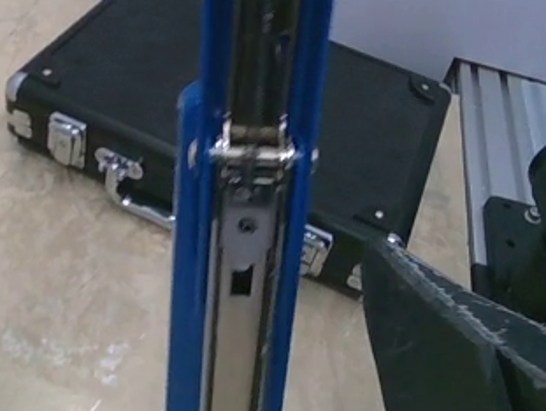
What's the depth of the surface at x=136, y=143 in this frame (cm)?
I'd estimate 45.4 centimetres.
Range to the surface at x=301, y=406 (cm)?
The camera is 42.1 centimetres from the surface at x=301, y=406.
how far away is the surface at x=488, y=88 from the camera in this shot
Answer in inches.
Depth: 27.1 inches.
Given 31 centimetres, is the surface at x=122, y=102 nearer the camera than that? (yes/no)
no
